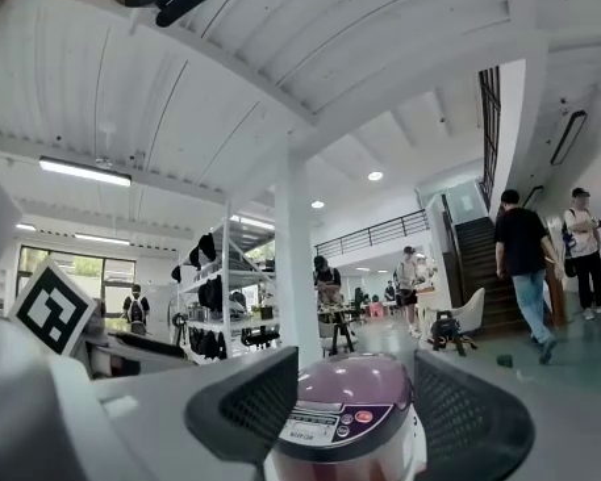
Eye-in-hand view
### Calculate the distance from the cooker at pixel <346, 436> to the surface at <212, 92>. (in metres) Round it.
2.2 meters

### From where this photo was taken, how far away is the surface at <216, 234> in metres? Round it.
1.8 meters

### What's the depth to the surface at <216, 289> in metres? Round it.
1.4 meters

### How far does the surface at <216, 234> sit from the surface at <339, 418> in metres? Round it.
1.8 meters

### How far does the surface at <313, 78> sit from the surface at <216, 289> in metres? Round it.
1.8 meters

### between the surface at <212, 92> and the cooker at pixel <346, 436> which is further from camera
the surface at <212, 92>

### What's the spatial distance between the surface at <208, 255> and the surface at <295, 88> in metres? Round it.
1.6 meters

